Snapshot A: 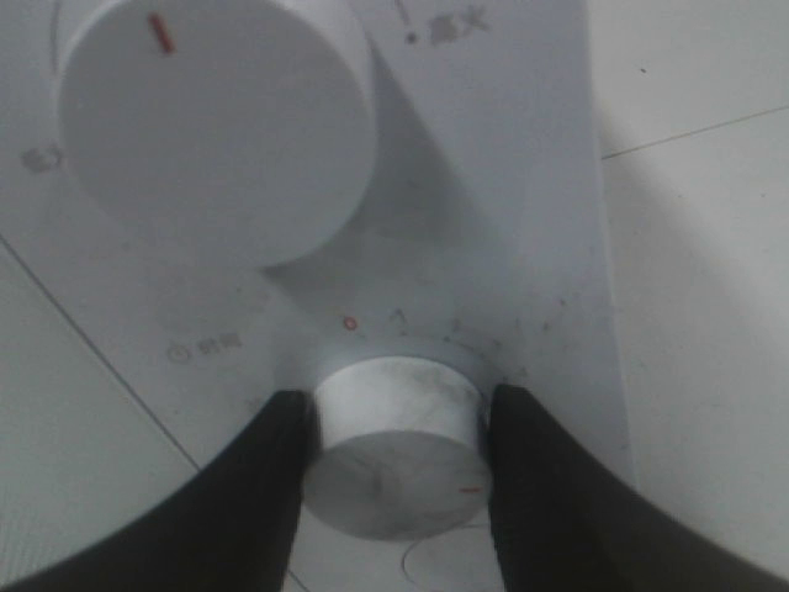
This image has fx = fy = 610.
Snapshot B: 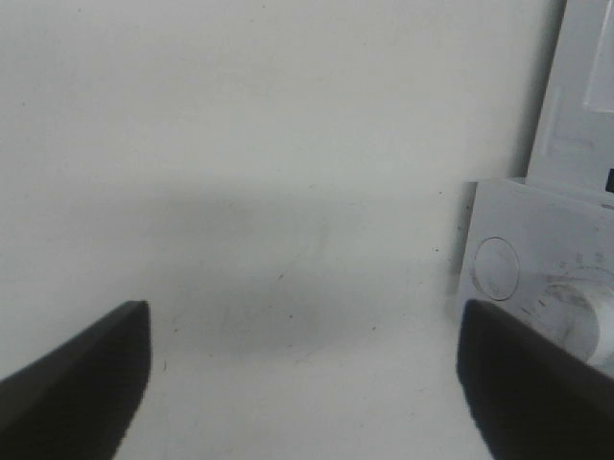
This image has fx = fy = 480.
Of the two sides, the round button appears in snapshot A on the left.
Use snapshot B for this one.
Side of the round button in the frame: right.
